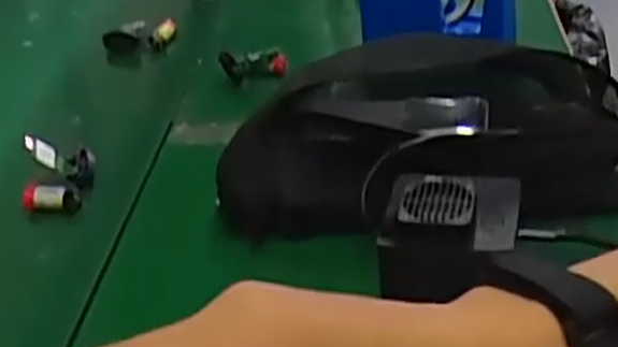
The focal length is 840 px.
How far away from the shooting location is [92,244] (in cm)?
58.3

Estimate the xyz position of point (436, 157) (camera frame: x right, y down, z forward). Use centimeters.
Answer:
(7.7, -1.0, 49.8)

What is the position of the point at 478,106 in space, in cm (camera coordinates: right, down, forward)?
(11.8, -4.6, 57.4)

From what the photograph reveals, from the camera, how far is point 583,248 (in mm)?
480

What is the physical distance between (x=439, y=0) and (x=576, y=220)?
0.288 meters

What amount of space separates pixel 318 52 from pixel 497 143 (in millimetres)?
465

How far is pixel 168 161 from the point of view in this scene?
673 mm

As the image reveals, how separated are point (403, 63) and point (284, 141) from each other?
9.7cm

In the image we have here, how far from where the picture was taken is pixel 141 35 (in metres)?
0.847

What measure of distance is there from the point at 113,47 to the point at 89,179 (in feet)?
0.803

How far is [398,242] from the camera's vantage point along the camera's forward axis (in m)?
0.456

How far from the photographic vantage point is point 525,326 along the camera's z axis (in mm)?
257

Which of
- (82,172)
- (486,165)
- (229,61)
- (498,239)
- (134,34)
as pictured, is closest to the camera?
(498,239)

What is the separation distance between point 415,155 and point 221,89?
282 millimetres

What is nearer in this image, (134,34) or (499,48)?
(499,48)

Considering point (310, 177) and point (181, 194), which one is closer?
point (310, 177)

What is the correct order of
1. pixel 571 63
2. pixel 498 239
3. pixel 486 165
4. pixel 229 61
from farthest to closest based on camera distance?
1. pixel 229 61
2. pixel 571 63
3. pixel 486 165
4. pixel 498 239

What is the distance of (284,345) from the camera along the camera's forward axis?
0.230m

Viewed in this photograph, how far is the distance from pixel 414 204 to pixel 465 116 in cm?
13.9

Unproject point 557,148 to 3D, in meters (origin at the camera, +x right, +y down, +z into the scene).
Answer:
(0.153, -0.015, 0.505)

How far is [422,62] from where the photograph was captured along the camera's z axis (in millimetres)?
564

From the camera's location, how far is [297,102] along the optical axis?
1.798 feet

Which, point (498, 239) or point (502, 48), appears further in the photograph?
point (502, 48)
